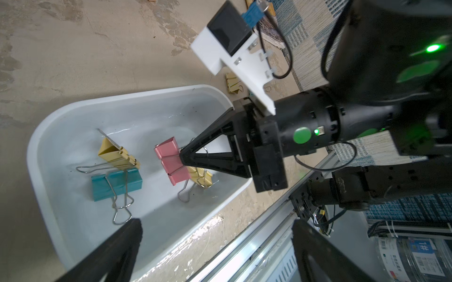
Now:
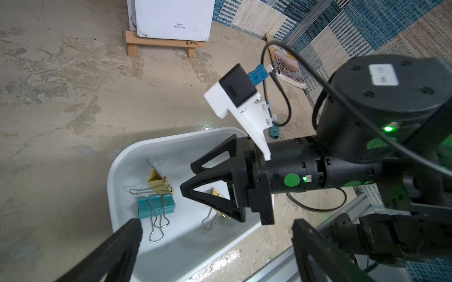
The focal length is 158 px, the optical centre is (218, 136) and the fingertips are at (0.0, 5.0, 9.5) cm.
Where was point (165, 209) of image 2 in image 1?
[128, 187]
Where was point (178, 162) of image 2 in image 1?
[143, 130]
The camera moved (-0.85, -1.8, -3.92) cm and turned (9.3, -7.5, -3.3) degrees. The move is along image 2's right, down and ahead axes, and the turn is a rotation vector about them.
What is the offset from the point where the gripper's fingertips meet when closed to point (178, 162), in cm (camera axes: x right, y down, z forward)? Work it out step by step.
Same point in image 1: (143, 130)
Lens distortion: small
Corrected for the turn = (143, 130) rotated by (-9.3, 7.5, 3.3) degrees = (166, 152)
Shift in x = 166 - 178 = -12 px
Pixels from centre = 166 - 218 = -52 px
Depth = (focal length × move right - pixels from centre × move ahead) / shift = (158 × (-0.85) - (-52) × (-3.92)) / (-12) = (-134.3 - 203.84) / (-12) = -338.14 / (-12) = 28.2 cm
Right of the camera ≈ -7.1 cm
Down from the camera ≈ 4.2 cm
From the fingertips = (right, down, depth) - fingertips = (-7.1, 4.2, 28.2) - (0.0, 5.0, 9.5) = (-7.1, -0.8, 18.7) cm
Would the fingertips close on that exact spot? no
